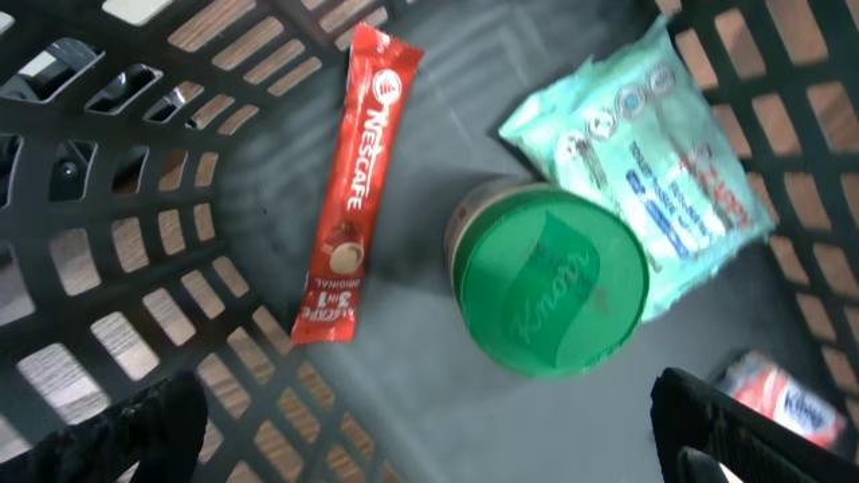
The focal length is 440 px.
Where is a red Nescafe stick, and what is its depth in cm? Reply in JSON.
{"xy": [352, 189], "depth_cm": 20.6}
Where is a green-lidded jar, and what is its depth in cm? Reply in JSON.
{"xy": [549, 283], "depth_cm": 13.4}
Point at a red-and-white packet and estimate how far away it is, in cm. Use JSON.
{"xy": [785, 395], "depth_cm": 22.5}
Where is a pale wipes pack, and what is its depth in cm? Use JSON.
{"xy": [658, 161], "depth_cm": 19.8}
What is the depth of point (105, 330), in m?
0.14
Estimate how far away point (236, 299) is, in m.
0.20
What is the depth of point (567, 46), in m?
0.21
